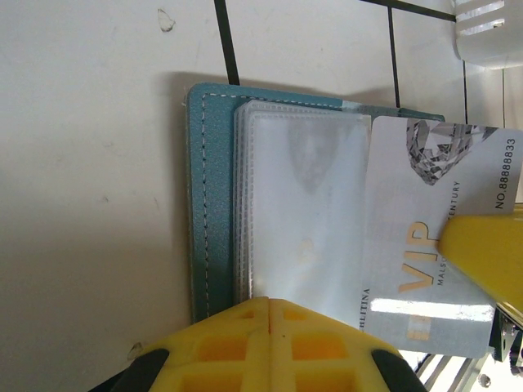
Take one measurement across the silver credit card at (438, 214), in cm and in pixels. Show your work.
Actual span ≈ 8.7 cm
Edge pixels: (424, 351), (449, 123)
Span in pixels = sqrt((449 - 424)^2 + (351 - 123)^2) = 229 px
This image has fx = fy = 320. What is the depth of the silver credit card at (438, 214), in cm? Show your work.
Distance from the camera = focal length * actual span / span in pixels = 320 * 8.7 / 229 = 12.2 cm
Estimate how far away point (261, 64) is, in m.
0.101
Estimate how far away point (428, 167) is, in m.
0.116
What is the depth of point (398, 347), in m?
0.125
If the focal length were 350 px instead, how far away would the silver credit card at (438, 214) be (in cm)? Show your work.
Distance from the camera = focal length * actual span / span in pixels = 350 * 8.7 / 229 = 13.3 cm
